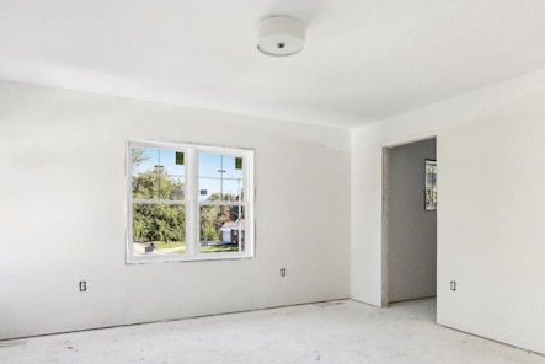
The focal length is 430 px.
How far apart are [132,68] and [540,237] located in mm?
3645

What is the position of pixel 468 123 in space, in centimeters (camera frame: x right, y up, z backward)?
(191, 57, -419)

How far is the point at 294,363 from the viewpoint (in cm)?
324

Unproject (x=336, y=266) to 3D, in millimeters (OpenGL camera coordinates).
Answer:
(858, -1132, -5698)

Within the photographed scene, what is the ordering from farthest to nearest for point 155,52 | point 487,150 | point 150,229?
point 150,229 → point 487,150 → point 155,52

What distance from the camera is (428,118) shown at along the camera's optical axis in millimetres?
4666

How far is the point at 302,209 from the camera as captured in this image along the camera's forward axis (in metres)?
5.51

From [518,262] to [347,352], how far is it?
5.48ft

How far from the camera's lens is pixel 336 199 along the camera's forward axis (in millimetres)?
5770

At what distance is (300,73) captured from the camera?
3780 mm

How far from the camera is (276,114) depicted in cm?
526

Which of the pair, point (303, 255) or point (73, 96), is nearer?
point (73, 96)

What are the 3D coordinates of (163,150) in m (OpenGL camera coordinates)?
(-1.21, 0.34, -4.89)

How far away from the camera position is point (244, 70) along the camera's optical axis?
147 inches

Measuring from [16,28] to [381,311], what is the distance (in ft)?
14.4

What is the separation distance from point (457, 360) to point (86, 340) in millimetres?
3187

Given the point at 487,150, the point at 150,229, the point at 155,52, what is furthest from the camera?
the point at 150,229

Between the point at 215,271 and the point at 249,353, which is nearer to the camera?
the point at 249,353

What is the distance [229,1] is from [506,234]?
300 cm

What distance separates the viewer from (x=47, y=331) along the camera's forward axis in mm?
4057

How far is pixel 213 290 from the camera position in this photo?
16.0 feet

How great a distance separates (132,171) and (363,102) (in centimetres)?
255
